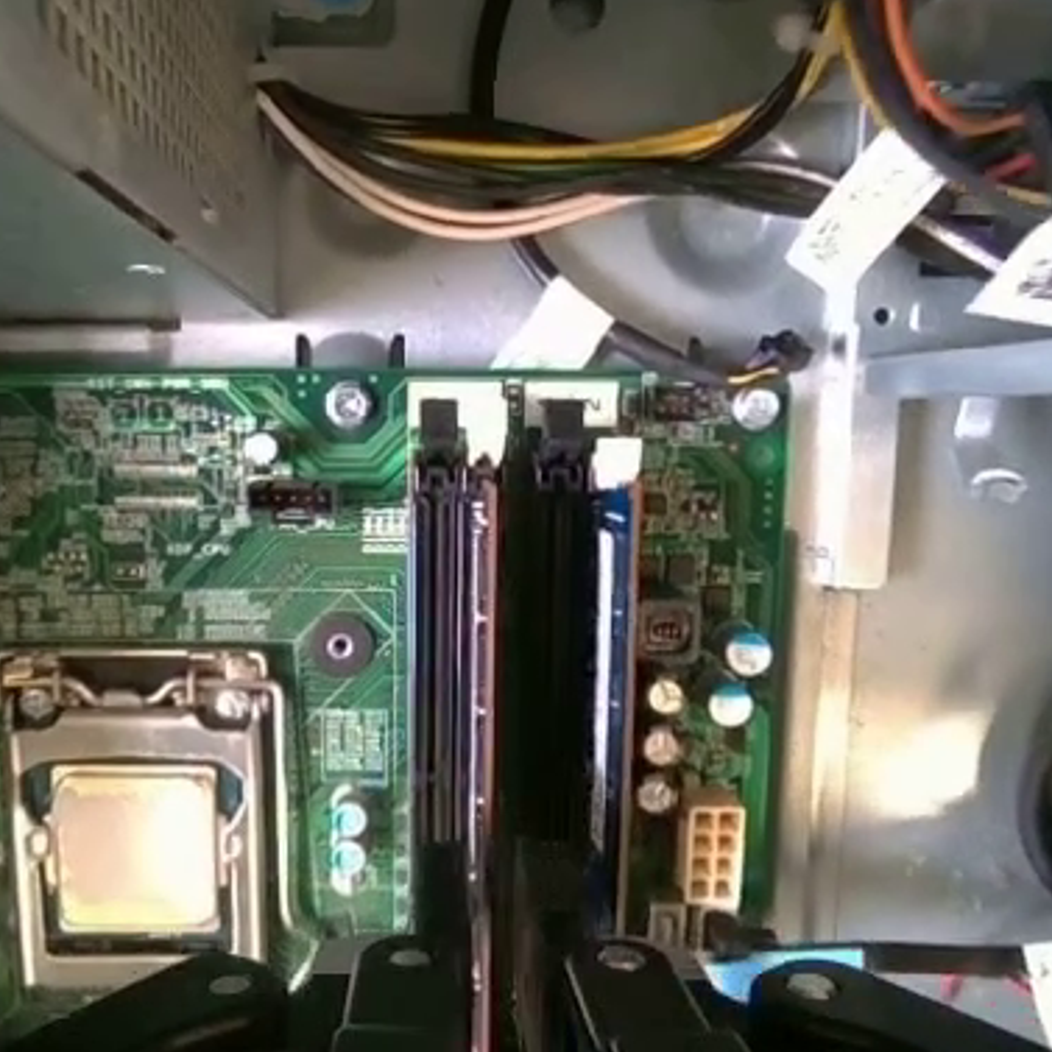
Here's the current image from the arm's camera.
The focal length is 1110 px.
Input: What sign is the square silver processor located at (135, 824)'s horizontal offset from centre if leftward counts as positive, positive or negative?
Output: Positive
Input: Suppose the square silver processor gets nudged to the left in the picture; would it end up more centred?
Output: No
